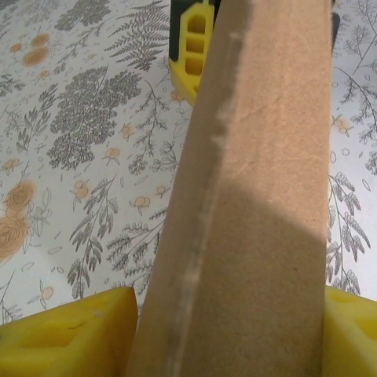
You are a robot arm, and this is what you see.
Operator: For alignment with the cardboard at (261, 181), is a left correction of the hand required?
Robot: No
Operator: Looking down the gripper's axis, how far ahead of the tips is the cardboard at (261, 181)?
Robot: 5 mm more.
